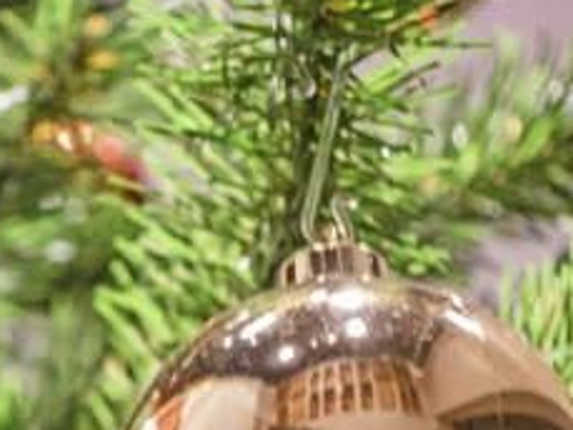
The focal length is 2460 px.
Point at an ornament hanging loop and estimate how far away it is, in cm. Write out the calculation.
Pixel: (329, 156)
Edge pixels: (316, 241), (349, 46)
Apparent size = √((349 - 316)² + (241 - 46)²) = 198 px
True size ≈ 2.6 cm
Depth = focal length · true size / apparent size = 2460 · 2.6 / 198 = 32.3 cm
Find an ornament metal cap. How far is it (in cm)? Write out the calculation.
Pixel: (331, 263)
Edge pixels: (278, 271), (384, 258)
Apparent size = √((384 - 278)² + (271 - 258)²) = 107 px
True size ≈ 1.3 cm
Depth = focal length · true size / apparent size = 2460 · 1.3 / 107 = 29.9 cm
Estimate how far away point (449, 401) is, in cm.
28.3
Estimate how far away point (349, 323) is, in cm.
28.9
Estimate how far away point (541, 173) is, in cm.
41.1
